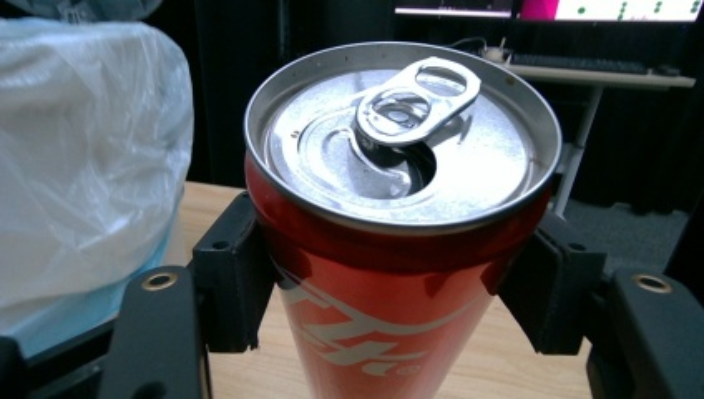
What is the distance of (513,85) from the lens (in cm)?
8.7

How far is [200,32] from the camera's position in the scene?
137.0cm

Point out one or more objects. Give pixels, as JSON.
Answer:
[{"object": "opened red can", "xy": [399, 216]}]

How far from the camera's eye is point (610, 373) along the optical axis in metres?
0.066

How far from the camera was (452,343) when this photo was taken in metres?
0.086

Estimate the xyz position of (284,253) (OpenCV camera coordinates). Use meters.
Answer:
(-0.013, 0.011, 0.073)

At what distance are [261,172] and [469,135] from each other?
0.046 m

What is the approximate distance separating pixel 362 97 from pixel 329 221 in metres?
0.042

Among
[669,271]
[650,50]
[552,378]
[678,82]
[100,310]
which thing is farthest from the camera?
[650,50]

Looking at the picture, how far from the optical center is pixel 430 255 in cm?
6.3

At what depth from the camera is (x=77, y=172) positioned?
0.175 m

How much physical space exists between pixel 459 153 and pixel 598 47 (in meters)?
1.875

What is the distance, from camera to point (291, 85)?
0.092 m

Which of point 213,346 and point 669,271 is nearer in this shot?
point 213,346

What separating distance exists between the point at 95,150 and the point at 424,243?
7.42 inches

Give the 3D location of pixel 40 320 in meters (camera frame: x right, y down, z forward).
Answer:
(-0.153, 0.059, 0.177)

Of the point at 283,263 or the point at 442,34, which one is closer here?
the point at 283,263

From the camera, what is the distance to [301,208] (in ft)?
0.213
